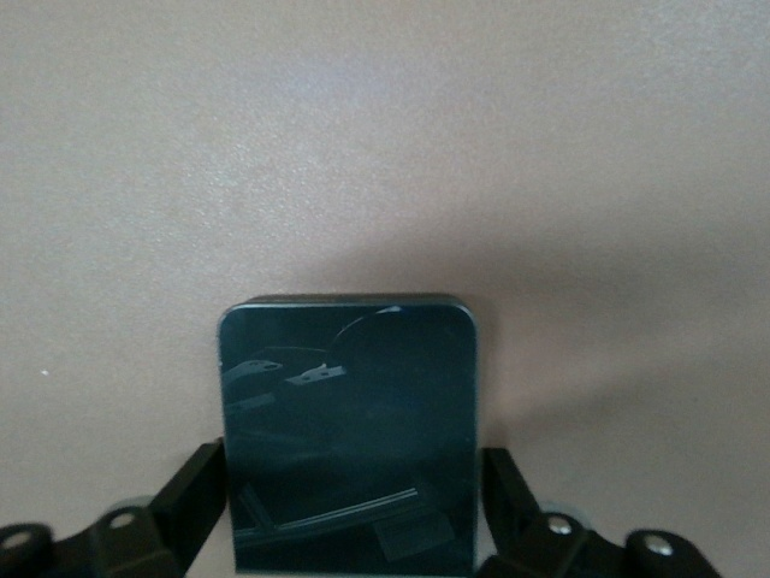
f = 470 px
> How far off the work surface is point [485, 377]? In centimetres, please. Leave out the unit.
0.0
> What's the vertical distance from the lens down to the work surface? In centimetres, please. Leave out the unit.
14.2
